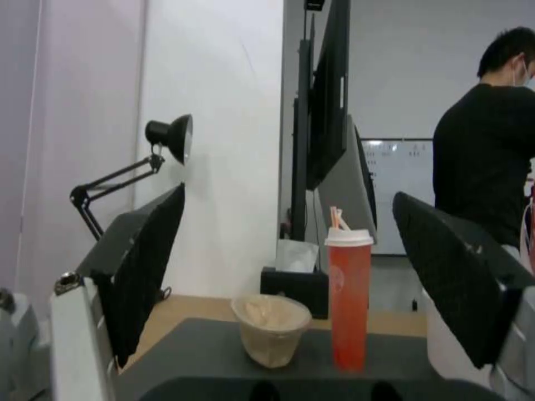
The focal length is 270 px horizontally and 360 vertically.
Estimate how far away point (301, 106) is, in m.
1.102
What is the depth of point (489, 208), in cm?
118.9
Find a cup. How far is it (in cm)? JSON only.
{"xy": [350, 247], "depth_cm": 48.3}
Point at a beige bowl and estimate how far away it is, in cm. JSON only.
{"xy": [262, 335], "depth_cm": 45.8}
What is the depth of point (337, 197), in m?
2.111
